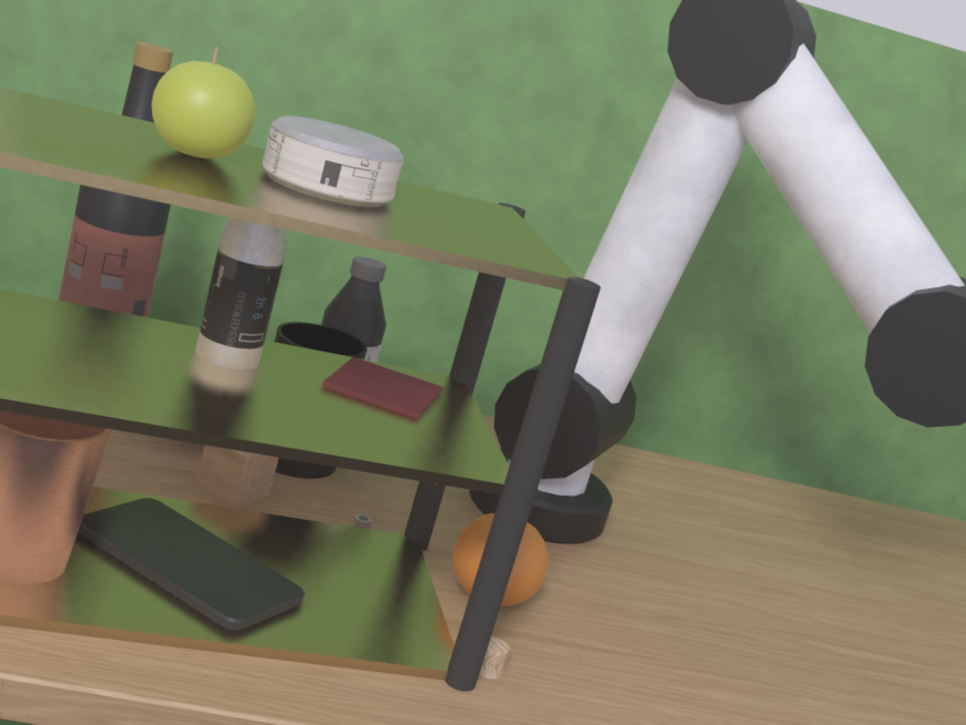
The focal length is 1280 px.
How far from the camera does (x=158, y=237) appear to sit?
109.1 centimetres

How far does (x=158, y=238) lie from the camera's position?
1.093 meters

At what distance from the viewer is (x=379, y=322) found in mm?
1124

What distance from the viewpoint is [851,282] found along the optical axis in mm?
933

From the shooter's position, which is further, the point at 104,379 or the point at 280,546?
the point at 280,546

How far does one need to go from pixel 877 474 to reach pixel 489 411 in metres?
0.488

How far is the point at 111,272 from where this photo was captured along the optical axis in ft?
3.526

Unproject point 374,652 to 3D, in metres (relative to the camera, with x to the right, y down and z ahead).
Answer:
(-0.070, 0.188, 0.832)

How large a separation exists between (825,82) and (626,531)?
0.431m

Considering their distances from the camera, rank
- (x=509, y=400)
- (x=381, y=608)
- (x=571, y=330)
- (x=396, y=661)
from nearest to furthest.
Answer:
(x=571, y=330) → (x=396, y=661) → (x=381, y=608) → (x=509, y=400)

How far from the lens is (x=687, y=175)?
1.005 meters

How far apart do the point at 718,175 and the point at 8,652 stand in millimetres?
620

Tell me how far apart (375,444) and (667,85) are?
725mm

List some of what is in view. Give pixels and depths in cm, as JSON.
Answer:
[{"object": "cylinder", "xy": [494, 659], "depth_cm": 85.0}, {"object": "bottle", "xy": [241, 294], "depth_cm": 84.0}]

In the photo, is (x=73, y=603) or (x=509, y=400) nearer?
(x=73, y=603)

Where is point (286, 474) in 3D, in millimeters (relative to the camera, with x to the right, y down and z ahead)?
(-164, 94, 1071)

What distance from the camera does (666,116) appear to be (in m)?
1.013

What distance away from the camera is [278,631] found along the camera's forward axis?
0.824m
